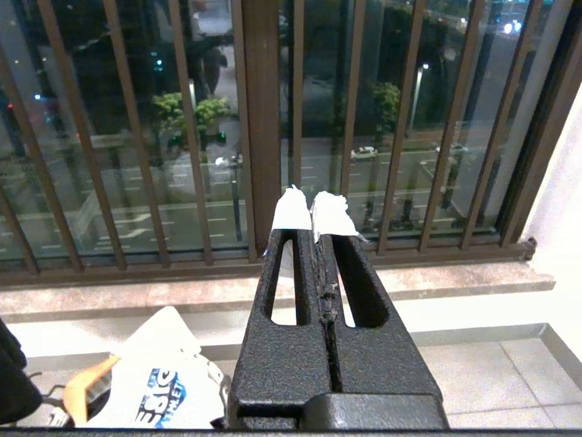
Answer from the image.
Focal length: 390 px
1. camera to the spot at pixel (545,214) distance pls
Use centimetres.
about 111.1 cm
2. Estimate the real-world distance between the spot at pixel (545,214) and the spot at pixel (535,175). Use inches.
about 5.0 in
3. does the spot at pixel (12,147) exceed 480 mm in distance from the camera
yes
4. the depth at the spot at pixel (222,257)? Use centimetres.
about 115.4 cm
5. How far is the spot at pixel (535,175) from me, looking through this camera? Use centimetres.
about 106.9 cm
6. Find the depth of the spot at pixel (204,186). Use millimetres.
about 1031 mm
